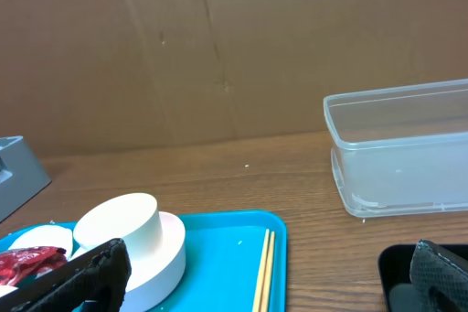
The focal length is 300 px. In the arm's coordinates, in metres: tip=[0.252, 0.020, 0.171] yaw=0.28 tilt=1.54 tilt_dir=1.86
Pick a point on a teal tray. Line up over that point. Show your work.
Teal tray: pixel (223, 242)
Spot straight below the gripper: below the image
Offset right in the image ~ -0.084 m
Offset up in the image ~ 0.203 m
Image right, in the arm's axes = (cos(yaw), sin(yaw)) = (cos(0.28), sin(0.28)) = (0.961, 0.276)
Image up, in the arm's axes = (-sin(yaw), cos(yaw)) = (-0.276, 0.961)
Move = offset right * image right + offset up * image up = -0.084 * (0.961, 0.276) + 0.203 * (-0.276, 0.961) = (-0.137, 0.172) m
Goal = tip + move = (0.252, 0.020) + (-0.137, 0.172) = (0.115, 0.192) m
Distance to move = sqrt((-0.137)**2 + 0.172**2) = 0.220 m
Lined up to begin with (within 0.02 m)? 0.220 >= 0.02, so no
